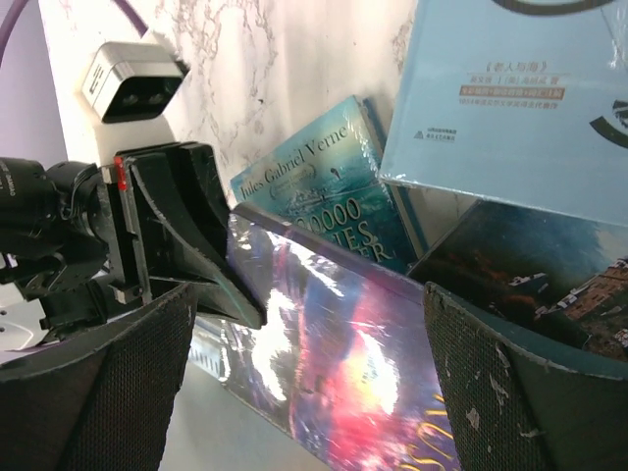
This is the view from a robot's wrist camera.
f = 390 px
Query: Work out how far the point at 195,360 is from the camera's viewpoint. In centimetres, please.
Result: About 51.6 centimetres.
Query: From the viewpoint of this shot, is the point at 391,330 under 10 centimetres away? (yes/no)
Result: No.
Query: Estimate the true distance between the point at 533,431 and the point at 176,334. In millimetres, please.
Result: About 103 millimetres.
